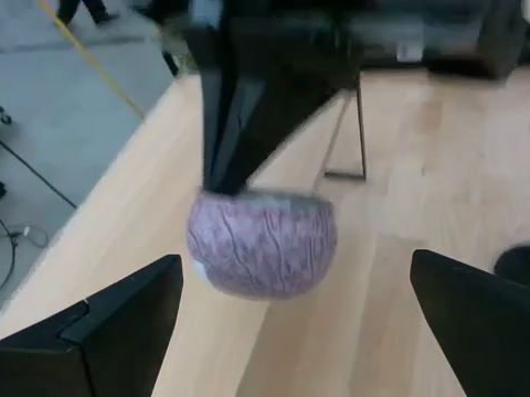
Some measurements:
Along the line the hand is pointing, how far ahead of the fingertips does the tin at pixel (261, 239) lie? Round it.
Approx. 1 centimetre.
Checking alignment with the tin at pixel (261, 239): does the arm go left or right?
Left.
